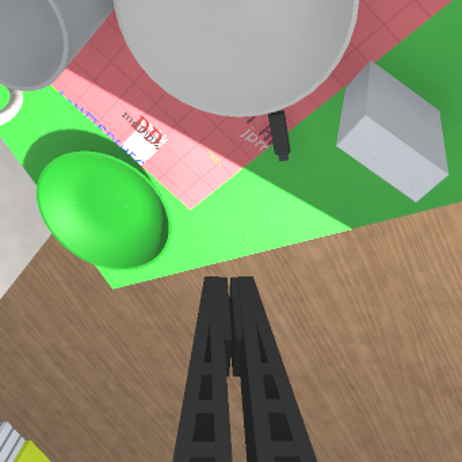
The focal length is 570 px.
Along the direction of approach, how far does the bowl at (105, 210) lie ahead of the tips?
337mm ahead.
What is the projected distance from the fingertips to the plug at (279, 134) along the approach direction?
288mm forward.
sideways offset the bowl at (105, 210) vs gripper
Approximately 93mm to the left.
You're trying to reach the bowl at (239, 27). Move left or right?
The answer is right.
What's the remaining forward stroke to the cup at (23, 18)?
About 303mm.
How far ahead of the fingertips, along the gripper's axis, is the bowl at (239, 27)?
Around 304mm forward.
How far past the fingertips, in the pointing direction, is the surface at (412, 29)?
Still 274mm.
How far forward until the jaws are level with the box at (393, 132)?
That'd be 193mm.
